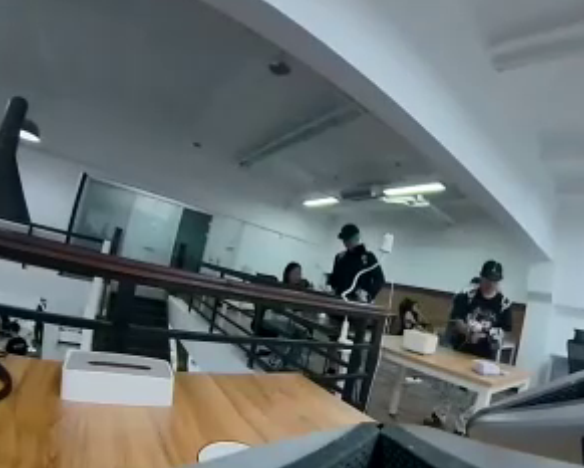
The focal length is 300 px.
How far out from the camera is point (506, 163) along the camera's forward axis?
2.429 metres

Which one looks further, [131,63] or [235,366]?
[131,63]

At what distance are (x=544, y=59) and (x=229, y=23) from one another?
112.96 inches

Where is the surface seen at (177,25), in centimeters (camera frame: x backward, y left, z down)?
(-291.5, 126.0, -214.2)

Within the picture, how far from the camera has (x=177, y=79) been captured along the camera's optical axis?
12.696 ft

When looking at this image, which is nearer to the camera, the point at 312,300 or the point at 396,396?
the point at 312,300

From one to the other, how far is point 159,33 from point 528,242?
190.14 inches

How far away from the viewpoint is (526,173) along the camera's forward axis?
8.973 ft

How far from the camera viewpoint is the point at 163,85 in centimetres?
400.9

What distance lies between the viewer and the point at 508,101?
246.8 cm

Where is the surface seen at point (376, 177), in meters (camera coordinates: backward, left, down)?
(-5.392, -1.502, -1.060)

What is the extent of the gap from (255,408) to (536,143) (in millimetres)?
4126

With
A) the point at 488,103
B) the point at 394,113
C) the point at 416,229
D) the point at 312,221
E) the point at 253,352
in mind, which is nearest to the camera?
the point at 394,113

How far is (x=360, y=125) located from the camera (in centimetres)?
404.1

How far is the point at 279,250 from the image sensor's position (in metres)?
6.041

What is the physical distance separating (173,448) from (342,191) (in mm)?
5579

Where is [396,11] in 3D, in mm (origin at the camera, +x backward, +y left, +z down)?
(-1649, -571, -1438)

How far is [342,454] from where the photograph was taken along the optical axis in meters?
0.073

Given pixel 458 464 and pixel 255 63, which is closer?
pixel 458 464

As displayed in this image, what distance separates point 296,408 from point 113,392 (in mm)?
389

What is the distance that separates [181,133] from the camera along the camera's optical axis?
5.290 meters

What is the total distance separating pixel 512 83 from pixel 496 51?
16.97 inches

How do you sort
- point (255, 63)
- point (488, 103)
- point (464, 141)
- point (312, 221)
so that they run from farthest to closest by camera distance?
point (312, 221) → point (255, 63) → point (488, 103) → point (464, 141)
